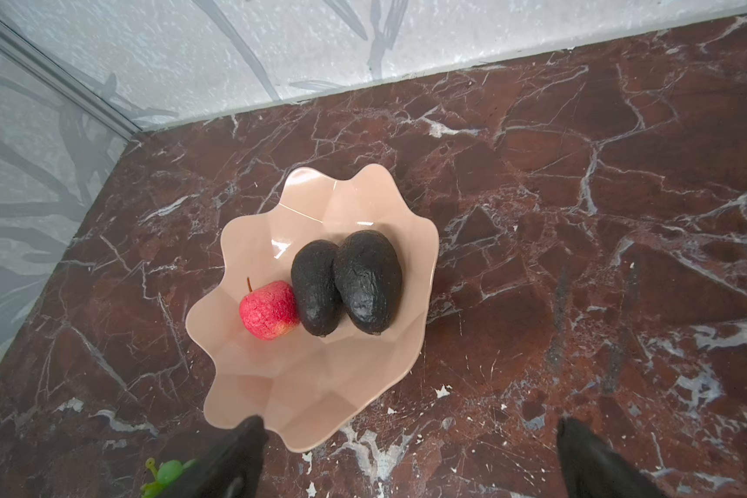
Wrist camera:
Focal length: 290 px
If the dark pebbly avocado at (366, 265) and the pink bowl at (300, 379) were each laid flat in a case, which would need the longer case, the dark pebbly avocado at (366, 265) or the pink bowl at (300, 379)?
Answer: The pink bowl.
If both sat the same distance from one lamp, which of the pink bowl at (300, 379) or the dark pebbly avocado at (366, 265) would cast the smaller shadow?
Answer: The dark pebbly avocado.
